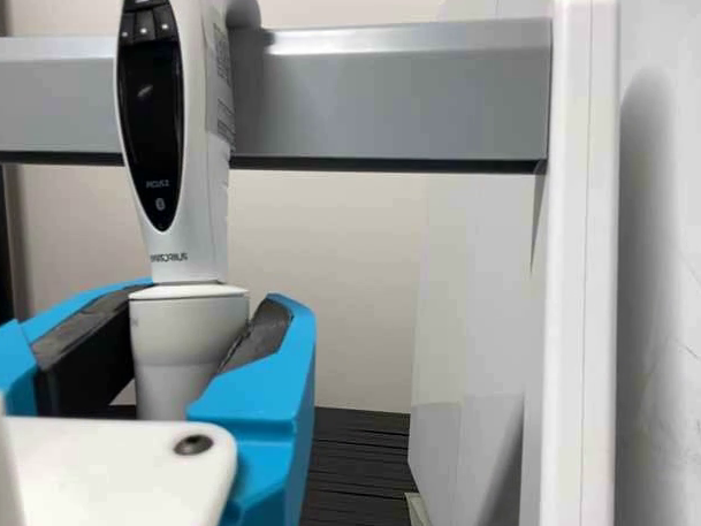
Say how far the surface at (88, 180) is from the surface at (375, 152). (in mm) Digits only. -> 920
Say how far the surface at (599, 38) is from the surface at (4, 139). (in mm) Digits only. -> 216
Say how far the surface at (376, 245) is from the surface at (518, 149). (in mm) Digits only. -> 659
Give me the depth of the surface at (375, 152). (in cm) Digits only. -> 17.2
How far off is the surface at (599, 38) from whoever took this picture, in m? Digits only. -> 0.156
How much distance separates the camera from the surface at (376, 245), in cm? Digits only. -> 82.3
